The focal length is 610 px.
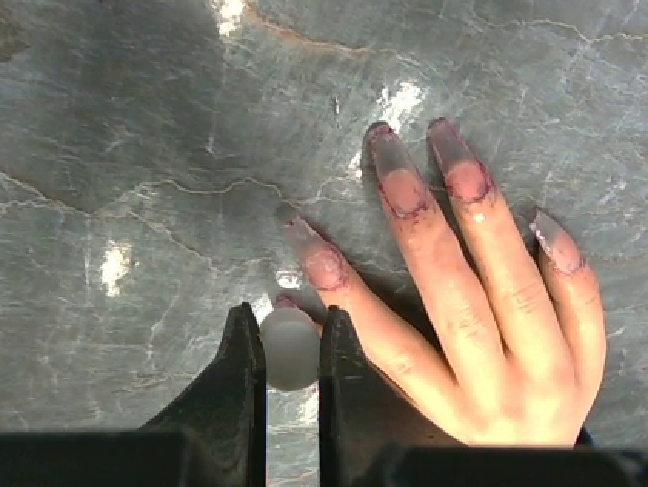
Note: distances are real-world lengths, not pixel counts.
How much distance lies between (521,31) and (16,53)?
11.3 cm

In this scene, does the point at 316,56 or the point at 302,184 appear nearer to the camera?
the point at 316,56

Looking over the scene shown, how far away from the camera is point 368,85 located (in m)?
0.144

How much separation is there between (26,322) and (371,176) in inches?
3.93

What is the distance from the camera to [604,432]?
349 mm

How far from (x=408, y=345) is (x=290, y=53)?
3.76 inches

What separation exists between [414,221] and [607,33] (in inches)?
2.72

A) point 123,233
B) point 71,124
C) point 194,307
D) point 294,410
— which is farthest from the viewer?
point 294,410

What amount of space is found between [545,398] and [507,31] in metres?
0.118

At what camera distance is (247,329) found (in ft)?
0.425

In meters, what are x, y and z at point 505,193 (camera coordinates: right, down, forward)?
(0.055, -0.015, 0.185)

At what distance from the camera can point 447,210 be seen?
0.175 metres

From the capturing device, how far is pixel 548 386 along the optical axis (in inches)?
7.76

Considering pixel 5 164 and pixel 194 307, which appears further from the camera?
pixel 194 307

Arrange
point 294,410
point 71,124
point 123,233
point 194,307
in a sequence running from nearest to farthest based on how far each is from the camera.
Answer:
point 71,124 → point 123,233 → point 194,307 → point 294,410

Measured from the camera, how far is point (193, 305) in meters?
0.173

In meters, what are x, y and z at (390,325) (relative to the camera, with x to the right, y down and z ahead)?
(0.020, 0.025, 0.181)

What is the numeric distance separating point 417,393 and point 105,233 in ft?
0.356

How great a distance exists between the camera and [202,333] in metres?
0.182

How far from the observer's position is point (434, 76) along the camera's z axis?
0.486ft

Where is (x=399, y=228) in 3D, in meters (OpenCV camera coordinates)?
(0.020, -0.004, 0.161)

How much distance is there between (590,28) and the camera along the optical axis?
15.4 cm

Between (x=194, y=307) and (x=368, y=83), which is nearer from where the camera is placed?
(x=368, y=83)
